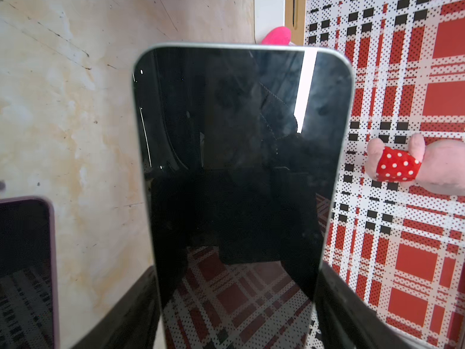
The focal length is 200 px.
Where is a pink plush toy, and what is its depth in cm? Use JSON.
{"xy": [448, 167], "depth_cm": 36.9}
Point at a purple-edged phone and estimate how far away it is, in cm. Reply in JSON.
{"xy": [1, 283], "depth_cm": 15.1}
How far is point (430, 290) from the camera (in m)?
0.476
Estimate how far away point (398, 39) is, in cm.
47.1
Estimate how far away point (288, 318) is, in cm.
9.2
